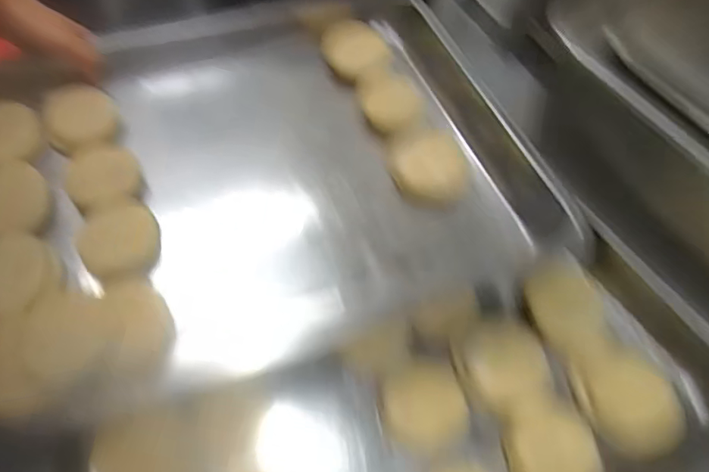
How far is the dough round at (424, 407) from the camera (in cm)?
39.6
